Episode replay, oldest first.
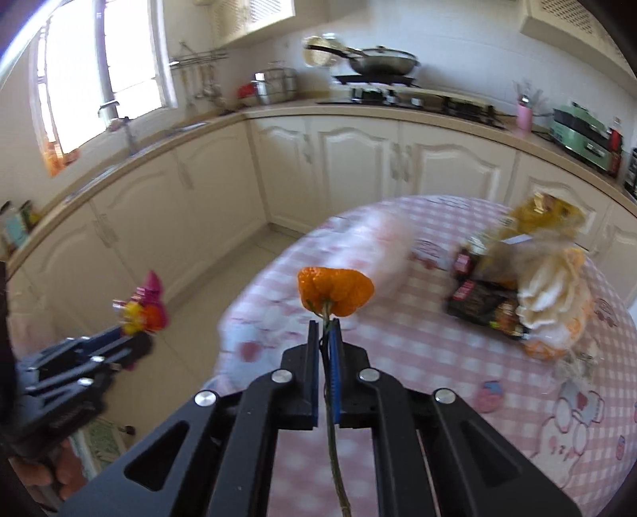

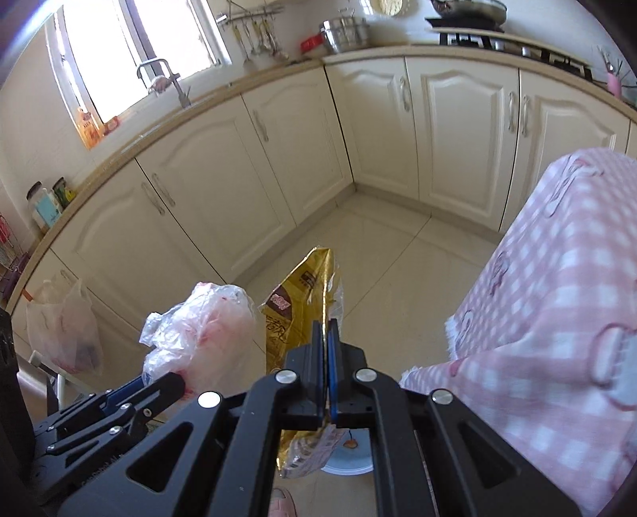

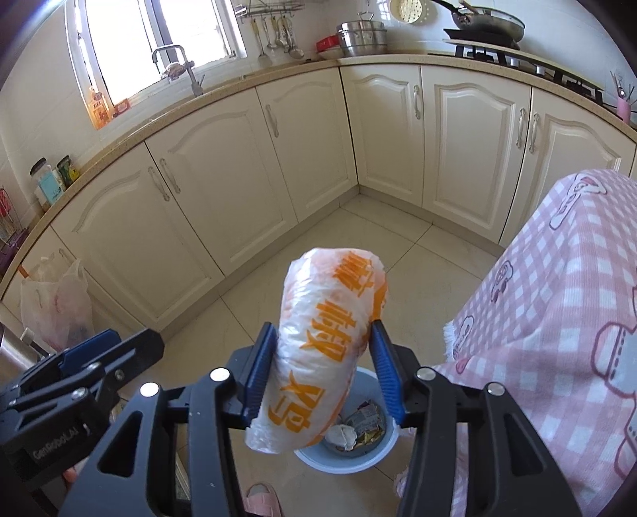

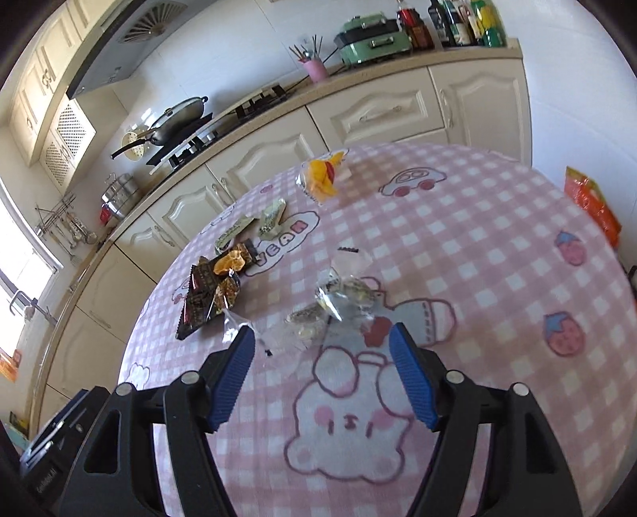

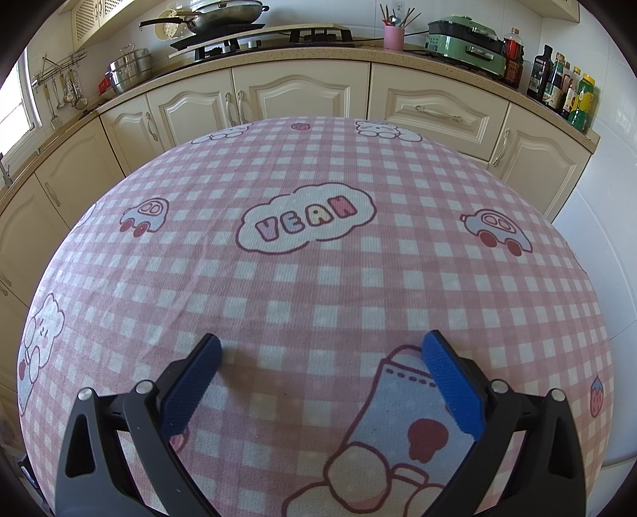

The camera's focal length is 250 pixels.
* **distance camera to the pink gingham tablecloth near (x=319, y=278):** 133 millimeters
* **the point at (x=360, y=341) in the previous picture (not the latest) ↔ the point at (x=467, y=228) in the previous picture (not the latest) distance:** 113 millimeters
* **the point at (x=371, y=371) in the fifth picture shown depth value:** 103 millimeters
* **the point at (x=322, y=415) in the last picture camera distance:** 91 millimeters
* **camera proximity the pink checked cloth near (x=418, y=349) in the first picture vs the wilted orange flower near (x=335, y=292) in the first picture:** the wilted orange flower
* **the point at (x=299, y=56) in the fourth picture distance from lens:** 814 millimeters
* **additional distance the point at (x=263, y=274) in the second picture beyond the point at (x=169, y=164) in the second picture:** 485 millimeters
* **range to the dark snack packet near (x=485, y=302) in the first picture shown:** 188 millimeters
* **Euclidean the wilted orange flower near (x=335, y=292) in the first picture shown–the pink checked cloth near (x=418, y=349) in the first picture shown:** 109 millimeters
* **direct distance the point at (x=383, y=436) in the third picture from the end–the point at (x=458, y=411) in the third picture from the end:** 614 millimeters
